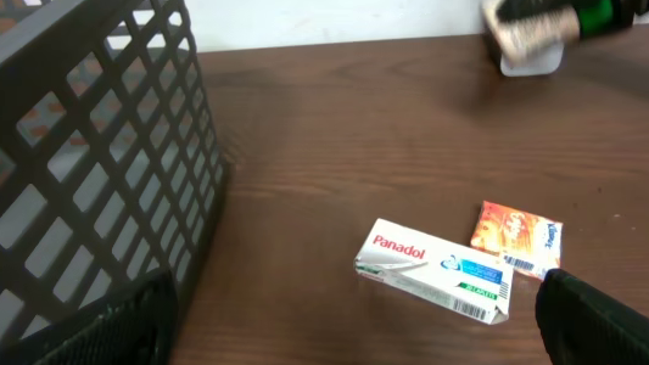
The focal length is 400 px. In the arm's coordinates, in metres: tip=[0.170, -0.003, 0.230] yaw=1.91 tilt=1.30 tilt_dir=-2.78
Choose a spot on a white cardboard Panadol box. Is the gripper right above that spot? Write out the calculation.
White cardboard Panadol box: at (459, 278)
Where the gripper would land: below the image
Error right in the image ≈ 0.075 m
Error up in the image ≈ 0.125 m
Image right, in the arm's axes = (cos(yaw), sin(yaw)) = (cos(1.91), sin(1.91)) = (-0.333, 0.943)
Image up, in the arm's axes = (-sin(yaw), cos(yaw)) = (-0.943, -0.333)
Move = error right * image right + error up * image up = 0.075 * (-0.333, 0.943) + 0.125 * (-0.943, -0.333) = (-0.143, 0.029) m
Goal = tip + move = (0.170, -0.003) + (-0.143, 0.029) = (0.027, 0.026) m
Length of the move = sqrt((-0.143)^2 + 0.029^2) = 0.146 m
Lined up (within 0.02 m)? 0.146 >= 0.02, so no
